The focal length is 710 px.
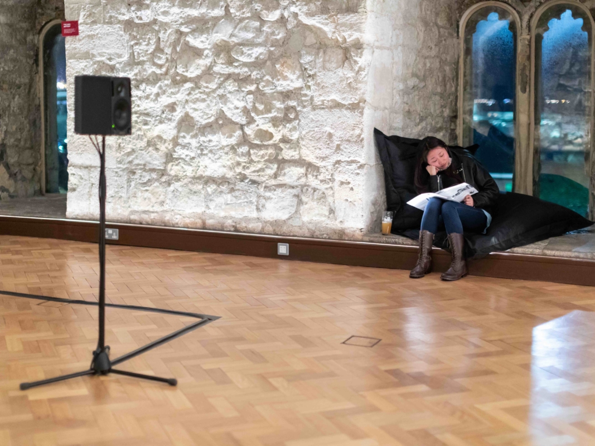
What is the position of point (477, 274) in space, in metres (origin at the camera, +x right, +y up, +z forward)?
(1.24, -0.35, 4.89)

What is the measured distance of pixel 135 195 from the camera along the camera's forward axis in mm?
6162

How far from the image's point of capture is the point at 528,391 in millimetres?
2732

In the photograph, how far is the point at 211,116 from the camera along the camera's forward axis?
5770mm

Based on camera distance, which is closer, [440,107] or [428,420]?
[428,420]

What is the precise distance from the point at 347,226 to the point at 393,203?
418mm

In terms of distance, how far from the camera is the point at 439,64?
622 centimetres

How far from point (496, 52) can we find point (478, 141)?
0.81 metres

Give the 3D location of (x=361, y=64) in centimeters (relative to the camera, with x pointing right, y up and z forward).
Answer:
(47, 115, 518)

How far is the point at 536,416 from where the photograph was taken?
97.9 inches

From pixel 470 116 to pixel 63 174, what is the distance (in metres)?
4.76

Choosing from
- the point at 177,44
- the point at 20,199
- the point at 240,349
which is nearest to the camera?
the point at 240,349

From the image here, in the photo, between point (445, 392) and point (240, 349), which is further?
point (240, 349)

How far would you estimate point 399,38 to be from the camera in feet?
18.6

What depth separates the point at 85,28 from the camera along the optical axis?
615cm

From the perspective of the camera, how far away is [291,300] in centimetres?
424

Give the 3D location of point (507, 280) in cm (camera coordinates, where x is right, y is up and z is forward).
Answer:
(140, -39, 476)

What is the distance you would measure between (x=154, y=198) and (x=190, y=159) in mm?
505

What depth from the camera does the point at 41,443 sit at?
2279 mm

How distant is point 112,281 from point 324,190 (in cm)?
172

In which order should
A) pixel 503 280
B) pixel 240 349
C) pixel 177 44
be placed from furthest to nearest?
1. pixel 177 44
2. pixel 503 280
3. pixel 240 349

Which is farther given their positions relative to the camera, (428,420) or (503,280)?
(503,280)

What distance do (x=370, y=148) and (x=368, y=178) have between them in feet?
0.74
